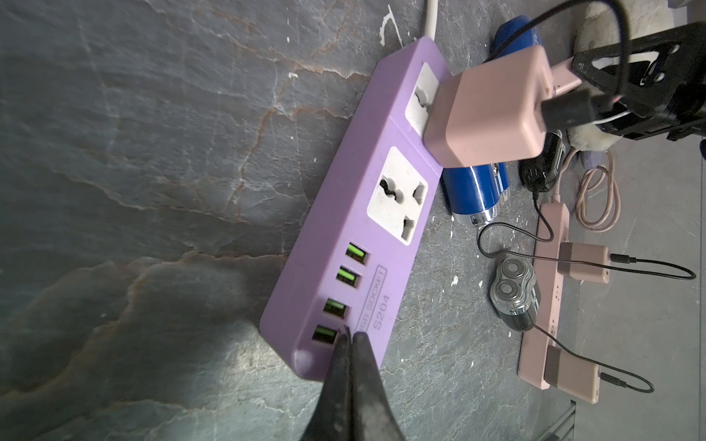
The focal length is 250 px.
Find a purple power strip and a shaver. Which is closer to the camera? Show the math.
Purple power strip: pixel (339, 224), depth ≈ 9.8 cm
Shaver: pixel (513, 287), depth ≈ 23.8 cm
Comparison: 9.8 < 23.8
Closer to the camera: purple power strip
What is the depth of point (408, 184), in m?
0.12
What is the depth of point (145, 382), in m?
0.08
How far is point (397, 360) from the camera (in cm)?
16.7
